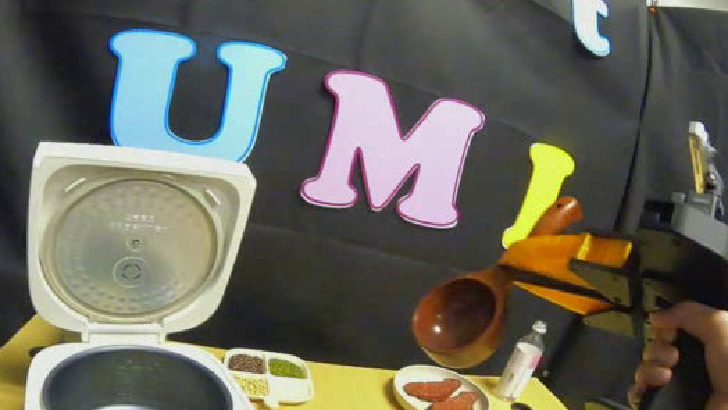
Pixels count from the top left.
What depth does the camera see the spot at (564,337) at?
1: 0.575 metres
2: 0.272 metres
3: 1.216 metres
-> 3
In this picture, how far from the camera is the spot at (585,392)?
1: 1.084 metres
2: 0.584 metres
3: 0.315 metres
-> 1
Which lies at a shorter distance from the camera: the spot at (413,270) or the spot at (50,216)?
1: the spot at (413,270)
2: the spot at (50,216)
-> 2
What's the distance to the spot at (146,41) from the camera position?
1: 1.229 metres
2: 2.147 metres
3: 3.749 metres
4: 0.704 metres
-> 4
